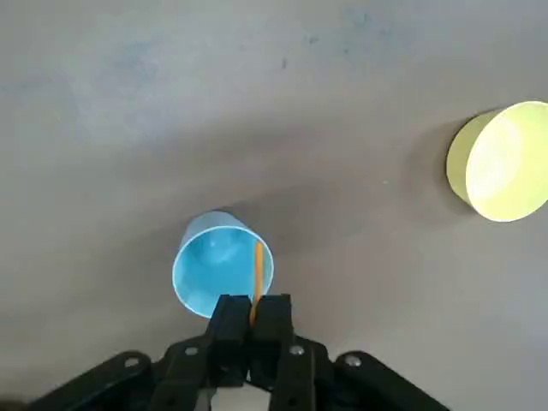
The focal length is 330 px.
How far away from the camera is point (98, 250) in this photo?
308 mm

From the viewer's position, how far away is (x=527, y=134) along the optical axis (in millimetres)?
347

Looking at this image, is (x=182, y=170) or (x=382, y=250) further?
(x=382, y=250)

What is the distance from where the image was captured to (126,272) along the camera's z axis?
0.320 m

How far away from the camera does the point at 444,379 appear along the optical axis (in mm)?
458

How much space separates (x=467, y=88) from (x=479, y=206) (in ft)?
0.403

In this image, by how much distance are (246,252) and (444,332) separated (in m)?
0.300

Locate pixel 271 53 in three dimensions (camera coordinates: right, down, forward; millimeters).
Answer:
(-4, -137, 289)

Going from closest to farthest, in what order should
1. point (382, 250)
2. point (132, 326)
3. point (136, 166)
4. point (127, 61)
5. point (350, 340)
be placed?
point (127, 61) < point (136, 166) < point (132, 326) < point (382, 250) < point (350, 340)

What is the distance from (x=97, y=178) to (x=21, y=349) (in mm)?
191

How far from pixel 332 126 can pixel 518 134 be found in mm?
208

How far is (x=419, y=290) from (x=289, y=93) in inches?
10.97

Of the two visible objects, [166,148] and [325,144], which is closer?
[166,148]

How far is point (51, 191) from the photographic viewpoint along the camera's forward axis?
11.22 inches

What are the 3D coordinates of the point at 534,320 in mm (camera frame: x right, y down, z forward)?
(362, 157, 461)

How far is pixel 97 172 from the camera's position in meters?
0.288

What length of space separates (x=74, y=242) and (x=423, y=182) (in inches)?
13.93

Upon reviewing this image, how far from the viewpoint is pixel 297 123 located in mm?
312

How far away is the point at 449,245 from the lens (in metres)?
0.391

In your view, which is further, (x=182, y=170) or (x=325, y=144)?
(x=325, y=144)

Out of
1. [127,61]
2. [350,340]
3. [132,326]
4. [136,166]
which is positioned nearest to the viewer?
[127,61]

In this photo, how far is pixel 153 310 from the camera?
0.337 meters

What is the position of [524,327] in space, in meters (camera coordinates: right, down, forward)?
(0.348, 0.166, 0.461)
